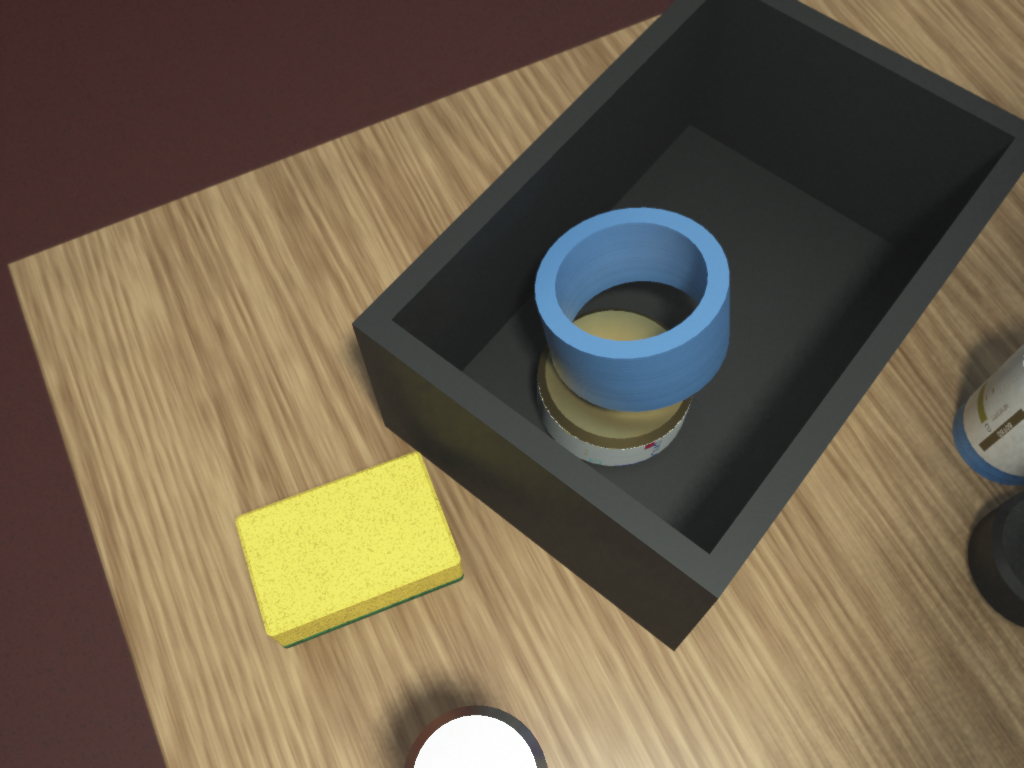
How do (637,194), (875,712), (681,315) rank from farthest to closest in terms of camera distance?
(637,194)
(681,315)
(875,712)

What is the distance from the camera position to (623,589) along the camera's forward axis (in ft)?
1.521

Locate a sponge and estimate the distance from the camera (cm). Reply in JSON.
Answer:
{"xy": [348, 550], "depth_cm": 47.4}

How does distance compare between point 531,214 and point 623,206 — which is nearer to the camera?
point 531,214

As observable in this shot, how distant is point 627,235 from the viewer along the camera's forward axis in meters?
0.504

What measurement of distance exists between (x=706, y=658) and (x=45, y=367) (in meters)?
0.410

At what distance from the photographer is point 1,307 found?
4.494 feet

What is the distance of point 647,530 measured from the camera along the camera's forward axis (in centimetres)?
39.2

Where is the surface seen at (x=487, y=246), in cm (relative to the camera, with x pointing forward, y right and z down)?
(47.6, -1.2, -6.9)

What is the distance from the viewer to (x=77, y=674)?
3.770 ft

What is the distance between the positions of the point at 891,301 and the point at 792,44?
0.163 metres

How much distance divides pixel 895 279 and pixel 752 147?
0.122 meters

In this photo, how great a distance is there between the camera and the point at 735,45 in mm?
555

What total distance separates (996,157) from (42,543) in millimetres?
1165

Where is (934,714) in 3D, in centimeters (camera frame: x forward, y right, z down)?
(47.4, 21.0, 16.5)

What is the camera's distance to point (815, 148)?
1.880 ft

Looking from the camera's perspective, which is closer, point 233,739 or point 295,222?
point 233,739

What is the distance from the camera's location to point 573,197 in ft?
1.752
